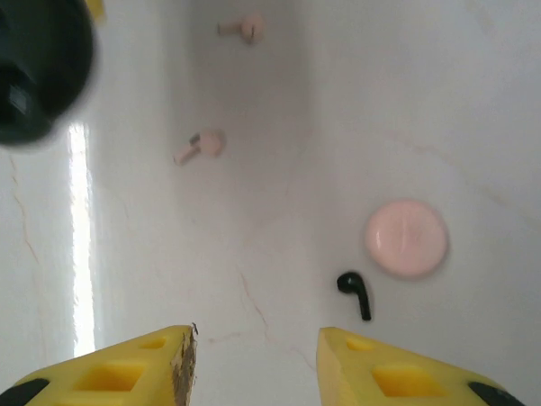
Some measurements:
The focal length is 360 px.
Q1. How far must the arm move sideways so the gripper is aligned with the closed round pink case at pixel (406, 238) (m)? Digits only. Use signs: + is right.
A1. 0.091

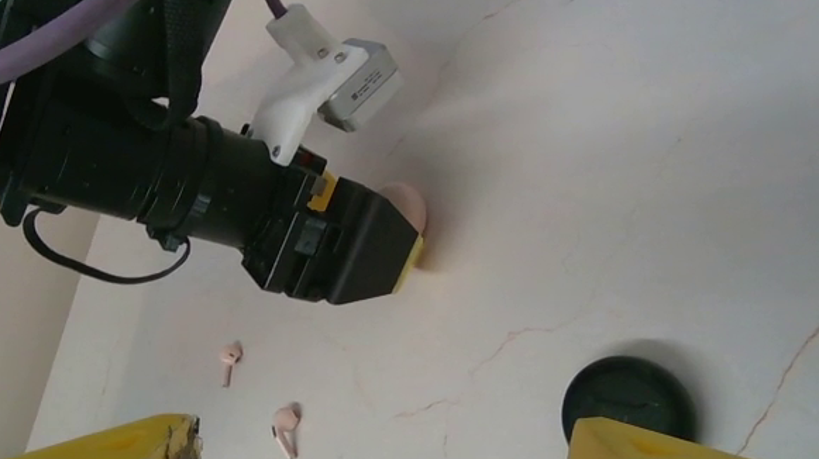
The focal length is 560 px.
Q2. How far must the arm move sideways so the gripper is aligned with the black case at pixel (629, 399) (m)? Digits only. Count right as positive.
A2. 0.093

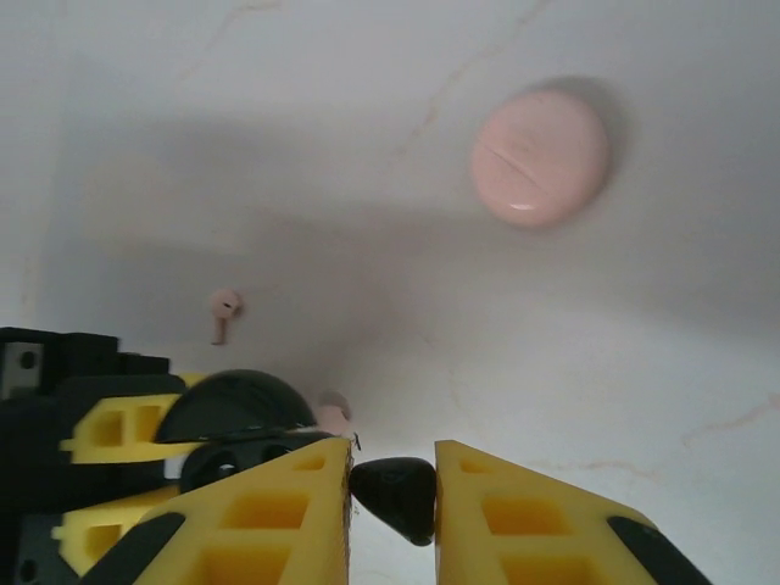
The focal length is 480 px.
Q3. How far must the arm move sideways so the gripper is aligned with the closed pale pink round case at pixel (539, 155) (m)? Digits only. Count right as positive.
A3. 0.050

